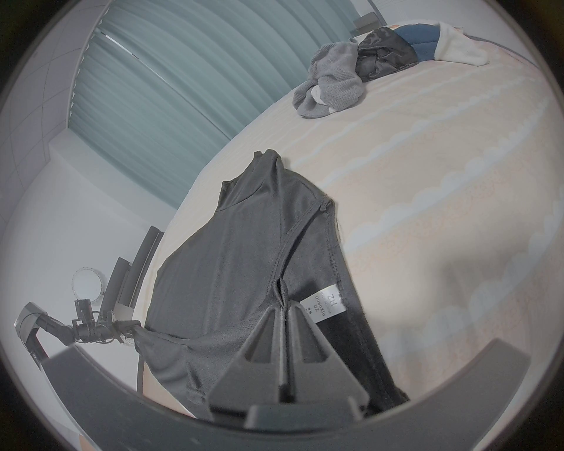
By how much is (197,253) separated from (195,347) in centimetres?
17.7

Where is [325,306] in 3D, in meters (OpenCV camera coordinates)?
(0.030, 0.055, 0.094)

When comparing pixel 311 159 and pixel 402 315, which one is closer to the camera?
pixel 402 315

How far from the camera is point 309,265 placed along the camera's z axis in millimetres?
121

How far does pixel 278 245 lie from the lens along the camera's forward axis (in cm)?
15.0

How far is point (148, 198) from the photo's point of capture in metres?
1.899

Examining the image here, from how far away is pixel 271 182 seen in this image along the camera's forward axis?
0.204 m

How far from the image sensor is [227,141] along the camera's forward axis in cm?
144.8

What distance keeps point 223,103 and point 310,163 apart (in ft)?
5.038

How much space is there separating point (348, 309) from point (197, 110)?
1834mm

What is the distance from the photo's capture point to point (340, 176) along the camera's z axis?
151 millimetres

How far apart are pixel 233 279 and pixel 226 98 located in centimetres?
161.3

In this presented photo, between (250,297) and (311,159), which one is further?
(311,159)

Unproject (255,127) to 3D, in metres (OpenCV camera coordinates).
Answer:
(-0.141, -0.525, 0.720)

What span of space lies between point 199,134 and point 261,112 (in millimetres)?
710

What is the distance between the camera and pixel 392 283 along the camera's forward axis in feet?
0.256

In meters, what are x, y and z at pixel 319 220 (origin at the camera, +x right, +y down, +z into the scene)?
(0.035, -0.005, 0.135)

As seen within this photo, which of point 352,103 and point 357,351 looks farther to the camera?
point 352,103

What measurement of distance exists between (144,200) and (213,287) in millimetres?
2657

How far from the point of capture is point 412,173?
0.099 metres

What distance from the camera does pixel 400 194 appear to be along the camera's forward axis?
10.0 centimetres

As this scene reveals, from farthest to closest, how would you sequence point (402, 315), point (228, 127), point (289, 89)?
point (228, 127) > point (289, 89) > point (402, 315)

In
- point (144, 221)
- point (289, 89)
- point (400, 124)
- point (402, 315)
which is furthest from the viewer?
point (144, 221)
